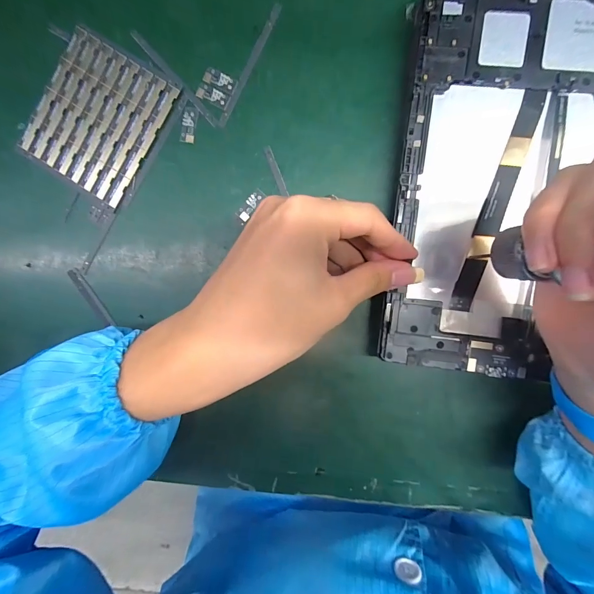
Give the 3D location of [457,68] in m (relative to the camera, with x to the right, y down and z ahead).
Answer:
(0.102, -0.146, 0.206)

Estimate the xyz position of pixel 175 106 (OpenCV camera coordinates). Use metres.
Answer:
(-0.092, -0.144, 0.244)

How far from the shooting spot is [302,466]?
0.260 meters

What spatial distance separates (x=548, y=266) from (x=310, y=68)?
21.6cm

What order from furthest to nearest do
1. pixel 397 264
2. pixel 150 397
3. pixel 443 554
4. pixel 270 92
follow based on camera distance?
pixel 443 554 → pixel 270 92 → pixel 397 264 → pixel 150 397

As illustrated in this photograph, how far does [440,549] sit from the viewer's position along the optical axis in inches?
10.96

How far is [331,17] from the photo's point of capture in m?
0.235

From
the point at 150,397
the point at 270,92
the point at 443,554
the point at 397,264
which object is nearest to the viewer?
the point at 150,397

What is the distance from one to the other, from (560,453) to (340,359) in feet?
0.475

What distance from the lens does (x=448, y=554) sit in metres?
0.271

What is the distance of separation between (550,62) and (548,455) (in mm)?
242

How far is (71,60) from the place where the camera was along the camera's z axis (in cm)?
24.8

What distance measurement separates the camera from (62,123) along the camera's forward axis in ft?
0.830

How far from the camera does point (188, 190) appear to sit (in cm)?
25.0

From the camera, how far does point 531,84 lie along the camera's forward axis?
0.665ft

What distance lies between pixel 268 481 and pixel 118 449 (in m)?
0.134

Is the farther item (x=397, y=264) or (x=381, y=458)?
(x=381, y=458)

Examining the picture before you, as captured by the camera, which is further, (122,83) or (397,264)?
(122,83)

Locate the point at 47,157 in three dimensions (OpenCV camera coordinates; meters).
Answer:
(-0.198, -0.110, 0.255)

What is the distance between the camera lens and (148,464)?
189 mm

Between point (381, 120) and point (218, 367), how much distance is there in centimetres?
20.6

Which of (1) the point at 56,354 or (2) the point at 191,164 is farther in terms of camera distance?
(2) the point at 191,164

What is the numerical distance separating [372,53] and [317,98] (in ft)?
0.158
